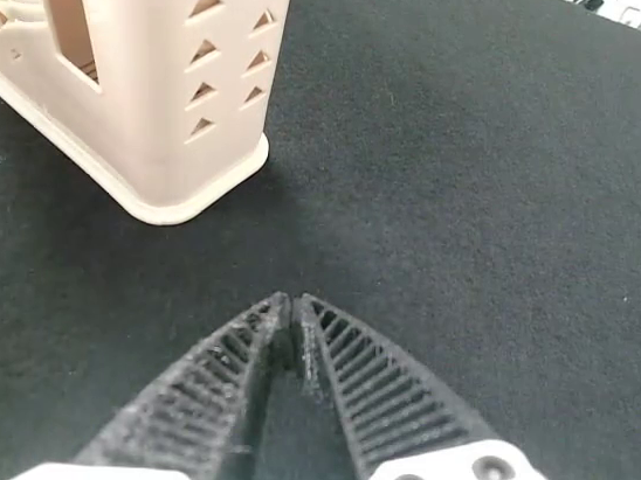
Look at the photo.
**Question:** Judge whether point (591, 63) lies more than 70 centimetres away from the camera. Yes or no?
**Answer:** no

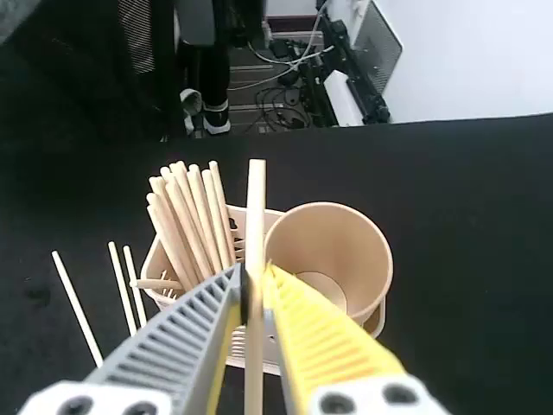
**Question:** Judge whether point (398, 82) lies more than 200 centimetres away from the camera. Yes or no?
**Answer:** no

